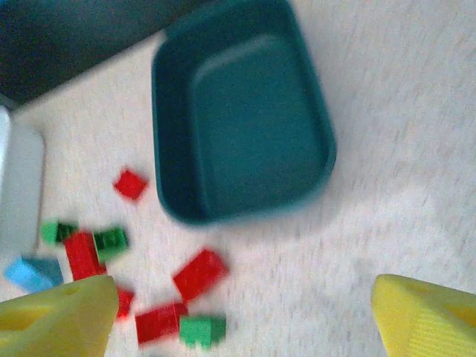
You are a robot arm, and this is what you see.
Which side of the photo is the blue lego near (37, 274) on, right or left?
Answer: left
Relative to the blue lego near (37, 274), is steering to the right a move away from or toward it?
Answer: away from
